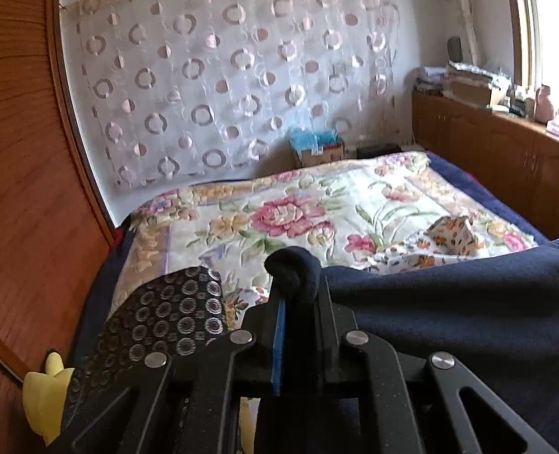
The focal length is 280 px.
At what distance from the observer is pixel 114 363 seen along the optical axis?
0.188m

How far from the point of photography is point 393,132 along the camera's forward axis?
1.942 metres

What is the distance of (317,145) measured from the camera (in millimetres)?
1736

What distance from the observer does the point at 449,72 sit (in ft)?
4.449

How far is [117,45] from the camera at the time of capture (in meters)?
1.270

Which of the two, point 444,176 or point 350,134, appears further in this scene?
point 350,134

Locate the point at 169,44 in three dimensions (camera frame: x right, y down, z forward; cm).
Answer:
(-70.4, -110.9, 136.6)

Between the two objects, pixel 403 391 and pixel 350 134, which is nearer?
pixel 403 391

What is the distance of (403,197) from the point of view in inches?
38.27

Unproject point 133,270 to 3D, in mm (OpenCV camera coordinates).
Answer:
(-458, 137, 785)

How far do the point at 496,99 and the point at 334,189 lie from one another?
121.2 cm

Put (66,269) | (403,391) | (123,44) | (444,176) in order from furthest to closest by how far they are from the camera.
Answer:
(123,44) > (444,176) > (66,269) > (403,391)

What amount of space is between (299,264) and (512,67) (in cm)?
213.4

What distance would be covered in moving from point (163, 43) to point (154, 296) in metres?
1.739

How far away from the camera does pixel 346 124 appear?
6.111 feet

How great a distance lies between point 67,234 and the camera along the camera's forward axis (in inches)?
26.87

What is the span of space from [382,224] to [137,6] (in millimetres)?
1877

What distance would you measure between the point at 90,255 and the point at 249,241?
556 mm

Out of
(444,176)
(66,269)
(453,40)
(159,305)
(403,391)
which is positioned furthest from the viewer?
(453,40)

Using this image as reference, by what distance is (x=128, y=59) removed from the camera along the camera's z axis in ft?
4.395

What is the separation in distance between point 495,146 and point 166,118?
202.0cm

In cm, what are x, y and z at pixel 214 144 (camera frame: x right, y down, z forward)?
(-43.5, -53.8, 175.8)

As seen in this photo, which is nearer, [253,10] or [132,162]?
[253,10]
